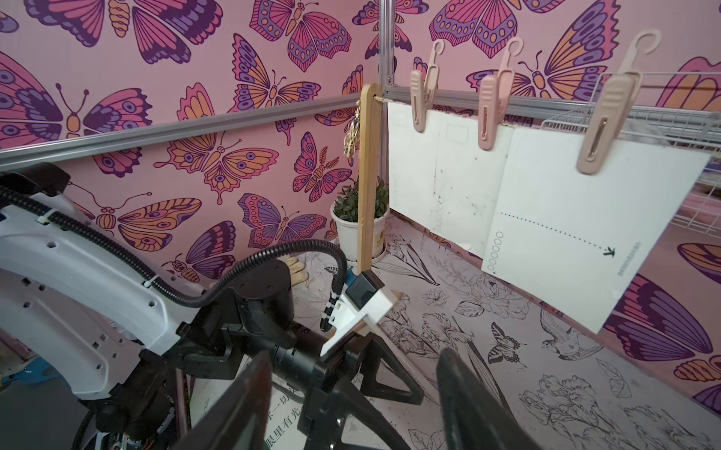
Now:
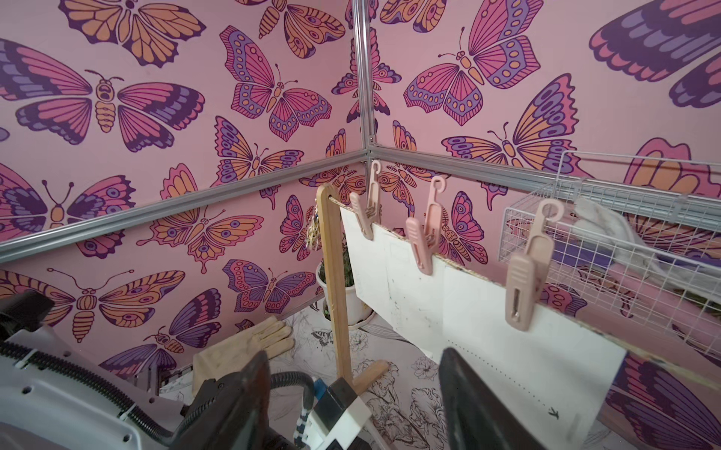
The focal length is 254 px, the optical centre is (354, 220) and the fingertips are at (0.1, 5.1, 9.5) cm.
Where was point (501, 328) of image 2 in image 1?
[565, 181]
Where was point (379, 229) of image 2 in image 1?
[434, 114]
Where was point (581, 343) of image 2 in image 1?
[660, 166]
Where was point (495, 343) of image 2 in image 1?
[553, 201]
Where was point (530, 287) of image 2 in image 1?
[619, 114]
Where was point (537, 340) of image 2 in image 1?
[606, 180]
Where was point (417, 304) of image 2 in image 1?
[466, 191]
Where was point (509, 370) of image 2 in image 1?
[563, 225]
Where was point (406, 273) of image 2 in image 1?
[460, 157]
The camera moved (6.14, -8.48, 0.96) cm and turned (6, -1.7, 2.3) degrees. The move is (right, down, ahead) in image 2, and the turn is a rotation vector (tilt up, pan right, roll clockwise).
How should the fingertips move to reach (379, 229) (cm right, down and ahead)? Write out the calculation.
Match in image 1: (434, 114)
Lens distortion: small, but non-square pixels can throw off triangulation
Depth by eye ≈ 25.6 cm
Right of the camera = (x - centre x) · depth / focal length = (379 - 354) · 25.6 / 254 = 2.5 cm
Down from the camera = (y - centre y) · depth / focal length = (229 - 220) · 25.6 / 254 = 0.9 cm
Offset = (right, down, depth) - fingertips = (2.5, 0.9, 25.6) - (0.1, 5.1, 9.5) = (2.4, -4.2, 16.1) cm
Between the fingers? no
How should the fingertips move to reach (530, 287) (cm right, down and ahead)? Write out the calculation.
Match in image 1: (619, 114)
Lens distortion: small
With the camera's turn undone = (619, 114) rotated by (-6, 1.7, -2.3) degrees = (620, 131)
Shift in y = 131 - 287 = -156 px
Pixels from centre = 131 - 220 = -89 px
Depth = (focal length · move down - pixels from centre · move ahead) / shift = (254 · (-8.48) - (-89) · 0.96) / (-156) = (-2153.92 - (-85.44)) / (-156) = -2068.48 / (-156) = 13.3 cm
Right of the camera ≈ 9.3 cm
Down from the camera ≈ 3.3 cm
Offset = (right, down, depth) - fingertips = (9.3, 3.3, 13.3) - (0.1, 5.1, 9.5) = (9.2, -1.8, 3.8) cm
Between the fingers? no
